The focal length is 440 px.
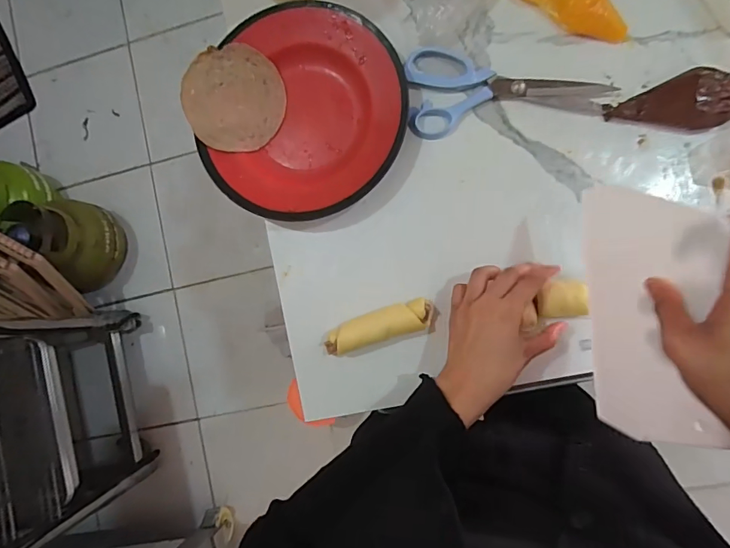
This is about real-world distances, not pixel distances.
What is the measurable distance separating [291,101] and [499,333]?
0.32m

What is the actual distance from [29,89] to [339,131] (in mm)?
1562

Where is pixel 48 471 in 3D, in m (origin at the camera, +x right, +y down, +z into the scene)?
(-0.721, 0.451, 1.008)

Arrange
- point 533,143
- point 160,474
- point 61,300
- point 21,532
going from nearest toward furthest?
point 533,143 → point 21,532 → point 61,300 → point 160,474

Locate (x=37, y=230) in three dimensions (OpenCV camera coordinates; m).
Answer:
(-0.847, -0.112, 1.146)

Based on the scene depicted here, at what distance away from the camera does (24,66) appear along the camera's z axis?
57.94 inches

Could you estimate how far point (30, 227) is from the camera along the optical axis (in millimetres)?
1134

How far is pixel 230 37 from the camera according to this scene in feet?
1.48

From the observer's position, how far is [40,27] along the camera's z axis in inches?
58.36

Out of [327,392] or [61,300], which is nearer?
[327,392]

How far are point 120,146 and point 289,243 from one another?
1.28 meters

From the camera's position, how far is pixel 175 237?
4.671ft

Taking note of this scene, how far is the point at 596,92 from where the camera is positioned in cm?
41.6

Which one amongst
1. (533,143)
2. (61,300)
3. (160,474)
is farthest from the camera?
(160,474)

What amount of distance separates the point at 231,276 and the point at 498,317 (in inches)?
46.83

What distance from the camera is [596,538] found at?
231 millimetres

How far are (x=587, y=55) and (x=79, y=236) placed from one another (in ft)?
4.24

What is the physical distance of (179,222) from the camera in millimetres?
1417

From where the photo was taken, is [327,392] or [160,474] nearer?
[327,392]

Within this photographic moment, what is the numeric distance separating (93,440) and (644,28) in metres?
1.71

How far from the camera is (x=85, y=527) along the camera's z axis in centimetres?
135.9

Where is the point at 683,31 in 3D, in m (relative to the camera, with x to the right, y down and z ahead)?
(0.295, -0.225, 0.410)

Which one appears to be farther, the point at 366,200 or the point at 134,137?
the point at 134,137
